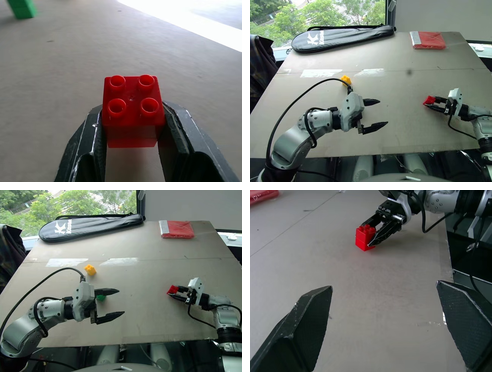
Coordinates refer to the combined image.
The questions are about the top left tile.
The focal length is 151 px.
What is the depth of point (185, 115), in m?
0.069
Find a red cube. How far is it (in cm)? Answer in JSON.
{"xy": [132, 110], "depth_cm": 7.5}
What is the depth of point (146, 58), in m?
0.173
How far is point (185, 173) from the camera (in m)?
0.060
